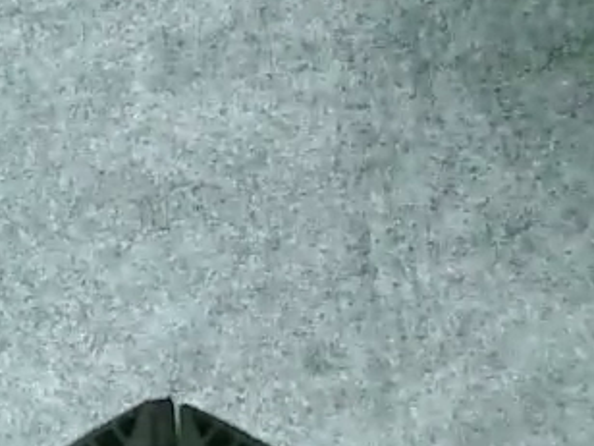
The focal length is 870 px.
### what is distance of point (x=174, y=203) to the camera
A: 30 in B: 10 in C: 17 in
B: 10 in

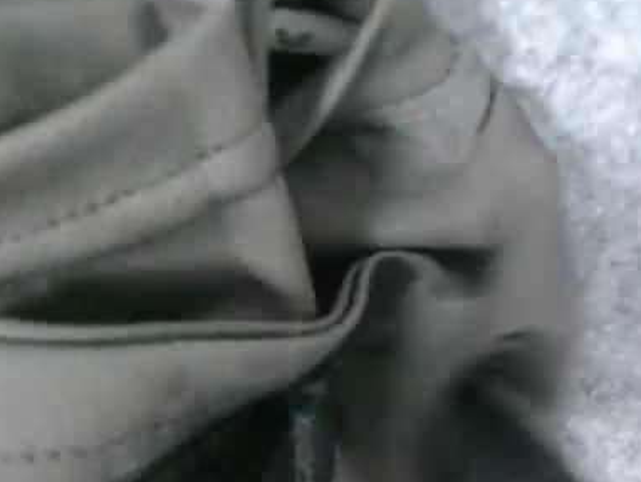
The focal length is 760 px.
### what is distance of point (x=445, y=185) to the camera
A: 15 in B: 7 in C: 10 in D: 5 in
D: 5 in

